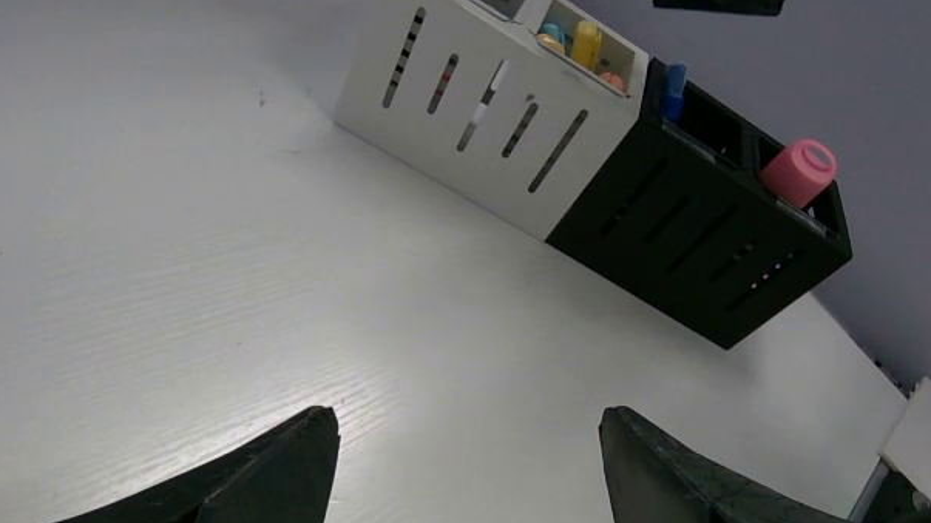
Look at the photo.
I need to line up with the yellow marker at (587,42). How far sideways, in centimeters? 7 cm to the right
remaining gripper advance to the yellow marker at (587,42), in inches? Roughly 14 in
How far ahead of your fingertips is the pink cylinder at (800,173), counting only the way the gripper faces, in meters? Roughly 0.29 m
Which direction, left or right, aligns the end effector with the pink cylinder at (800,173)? Right
